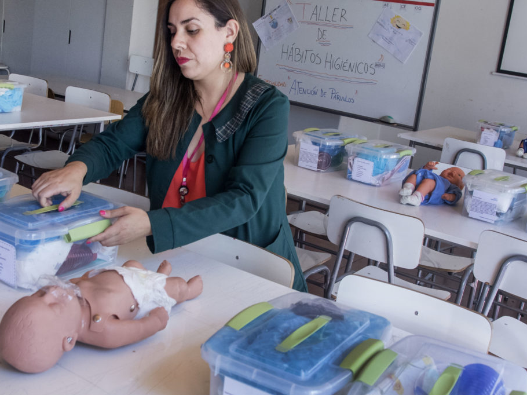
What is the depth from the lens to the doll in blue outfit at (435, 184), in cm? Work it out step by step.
Edges: (401, 186), (463, 184)
Actual size across the line of sight ≈ 26.9 cm
Apparent size = √((463 − 401)² + (186 − 184)²) = 62 px
Focal length ≈ 640 px
Depth = focal length × actual size / apparent size = 640 × 26.9 / 62 = 277.7 cm
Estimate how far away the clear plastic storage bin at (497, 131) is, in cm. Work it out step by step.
Edges: (479, 122), (517, 130)
Actual size across the line of sight ≈ 26.7 cm
Apparent size = √((517 − 479)² + (130 − 122)²) = 39 px
Depth = focal length × actual size / apparent size = 640 × 26.7 / 39 = 438.2 cm
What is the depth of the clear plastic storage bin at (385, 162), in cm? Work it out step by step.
Edges: (346, 152), (415, 152)
Actual size across the line of sight ≈ 32.5 cm
Apparent size = 415 − 346 = 69 px
Depth = focal length × actual size / apparent size = 640 × 32.5 / 69 = 301.4 cm
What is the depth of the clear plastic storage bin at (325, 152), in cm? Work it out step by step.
Edges: (293, 135), (366, 139)
Actual size across the line of sight ≈ 36.3 cm
Apparent size = √((366 − 293)² + (139 − 135)²) = 73 px
Depth = focal length × actual size / apparent size = 640 × 36.3 / 73 = 318.2 cm
